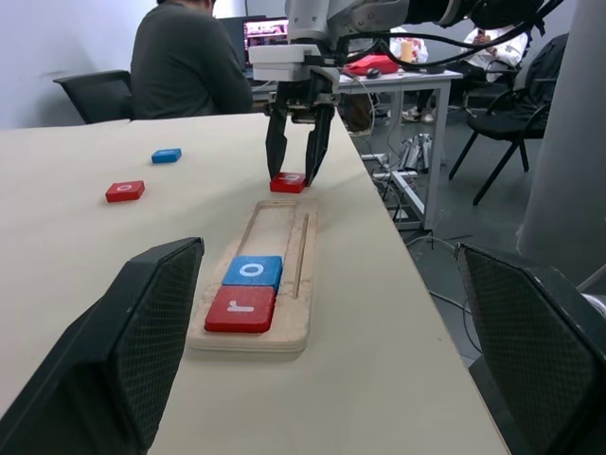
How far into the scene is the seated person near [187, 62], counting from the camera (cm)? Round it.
Approx. 99 cm.
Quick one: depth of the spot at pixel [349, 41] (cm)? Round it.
Approx. 36 cm.
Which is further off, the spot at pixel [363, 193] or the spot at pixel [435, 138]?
The spot at pixel [435, 138].
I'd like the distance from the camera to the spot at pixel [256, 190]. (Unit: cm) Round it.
Approx. 35 cm.
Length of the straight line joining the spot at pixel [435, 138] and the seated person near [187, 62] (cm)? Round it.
Approx. 95 cm.
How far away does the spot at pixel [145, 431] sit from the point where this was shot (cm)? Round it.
Approx. 7 cm.
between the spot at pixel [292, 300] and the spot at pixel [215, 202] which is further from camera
The spot at pixel [215, 202].
